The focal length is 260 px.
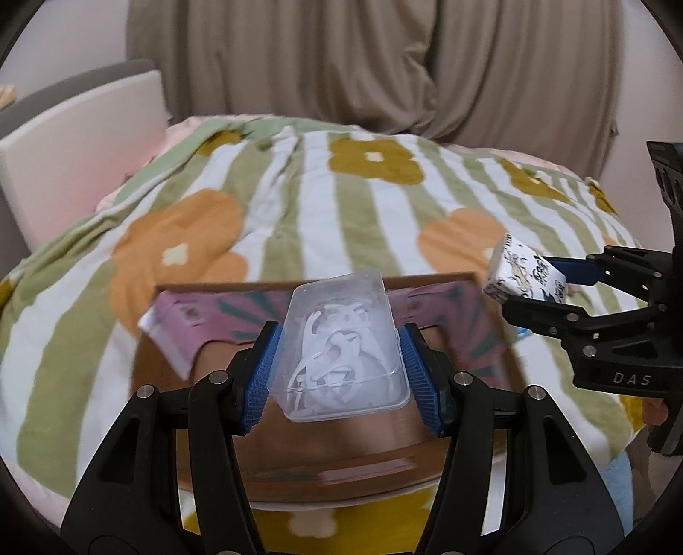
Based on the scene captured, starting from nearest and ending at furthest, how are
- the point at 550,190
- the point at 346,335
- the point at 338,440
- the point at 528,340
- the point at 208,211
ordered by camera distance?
the point at 346,335
the point at 338,440
the point at 528,340
the point at 208,211
the point at 550,190

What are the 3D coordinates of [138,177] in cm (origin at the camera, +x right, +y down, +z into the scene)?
(-38.8, -15.9, 37.1)

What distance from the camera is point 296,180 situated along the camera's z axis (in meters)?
0.52

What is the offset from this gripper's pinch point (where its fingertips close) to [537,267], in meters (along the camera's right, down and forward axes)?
(0.129, -0.030, 0.008)

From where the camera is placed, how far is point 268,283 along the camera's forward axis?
0.722ft

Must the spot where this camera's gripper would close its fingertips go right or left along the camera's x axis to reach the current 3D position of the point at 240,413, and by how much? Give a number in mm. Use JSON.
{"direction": "left", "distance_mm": 29}

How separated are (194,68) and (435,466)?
120.8cm

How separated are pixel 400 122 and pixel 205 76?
758 millimetres

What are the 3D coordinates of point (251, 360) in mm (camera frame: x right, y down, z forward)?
(-32, 36, 86)

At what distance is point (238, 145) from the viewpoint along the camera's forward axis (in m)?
0.49

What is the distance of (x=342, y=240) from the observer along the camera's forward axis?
42.5 cm

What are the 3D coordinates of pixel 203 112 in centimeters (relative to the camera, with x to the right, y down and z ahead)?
(-54.4, -58.3, 81.2)

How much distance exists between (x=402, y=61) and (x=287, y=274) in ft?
2.62

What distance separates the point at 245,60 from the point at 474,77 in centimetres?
80.3

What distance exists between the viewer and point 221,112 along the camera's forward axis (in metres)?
0.82

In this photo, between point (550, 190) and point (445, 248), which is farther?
point (550, 190)

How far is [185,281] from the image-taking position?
1.058 feet

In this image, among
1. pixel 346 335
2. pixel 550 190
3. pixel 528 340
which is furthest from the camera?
pixel 550 190

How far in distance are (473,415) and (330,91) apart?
0.98 meters

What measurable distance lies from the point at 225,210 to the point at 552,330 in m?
0.46

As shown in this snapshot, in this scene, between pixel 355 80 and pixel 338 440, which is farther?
pixel 355 80

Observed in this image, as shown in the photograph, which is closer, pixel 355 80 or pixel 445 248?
pixel 445 248

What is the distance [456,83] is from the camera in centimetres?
70.0

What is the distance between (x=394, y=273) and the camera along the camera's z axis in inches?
14.72

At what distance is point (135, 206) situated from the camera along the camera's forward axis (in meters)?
0.35

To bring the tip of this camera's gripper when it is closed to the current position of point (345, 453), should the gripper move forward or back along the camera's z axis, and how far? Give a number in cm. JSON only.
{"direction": "forward", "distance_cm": 7.0}

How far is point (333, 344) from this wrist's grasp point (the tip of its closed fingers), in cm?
1.8
